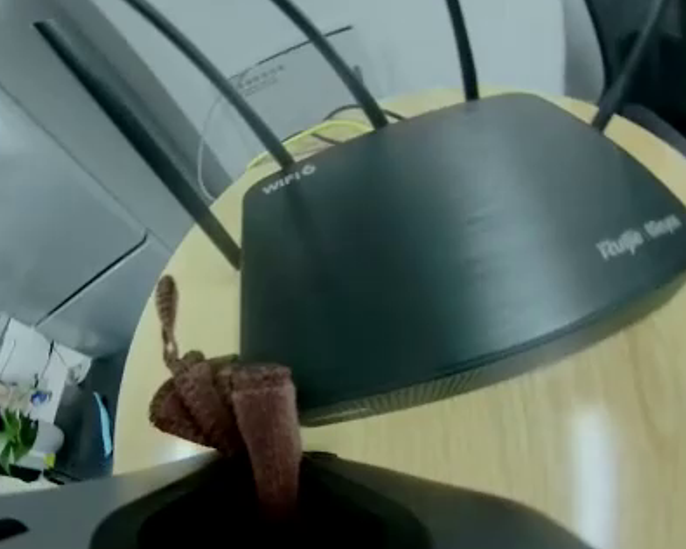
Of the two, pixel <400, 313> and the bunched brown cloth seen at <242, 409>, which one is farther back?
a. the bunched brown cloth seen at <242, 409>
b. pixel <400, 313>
b. pixel <400, 313>
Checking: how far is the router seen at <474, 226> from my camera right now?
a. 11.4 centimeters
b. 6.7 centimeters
a. 11.4 centimeters
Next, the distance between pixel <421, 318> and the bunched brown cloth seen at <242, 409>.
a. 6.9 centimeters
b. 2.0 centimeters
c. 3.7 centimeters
a. 6.9 centimeters
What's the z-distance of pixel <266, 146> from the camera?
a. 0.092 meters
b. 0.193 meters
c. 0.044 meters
b. 0.193 meters
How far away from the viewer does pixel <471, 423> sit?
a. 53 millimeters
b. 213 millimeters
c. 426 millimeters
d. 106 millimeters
d. 106 millimeters
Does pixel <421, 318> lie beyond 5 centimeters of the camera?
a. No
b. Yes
b. Yes
